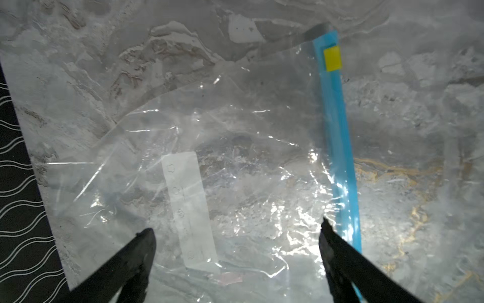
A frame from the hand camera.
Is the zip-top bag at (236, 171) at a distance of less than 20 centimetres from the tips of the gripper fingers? Yes.
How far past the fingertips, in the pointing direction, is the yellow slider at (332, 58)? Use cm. 7.3 centimetres.
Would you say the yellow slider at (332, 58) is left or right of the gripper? Right.
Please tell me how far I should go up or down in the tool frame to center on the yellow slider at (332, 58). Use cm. 8.3 centimetres up.
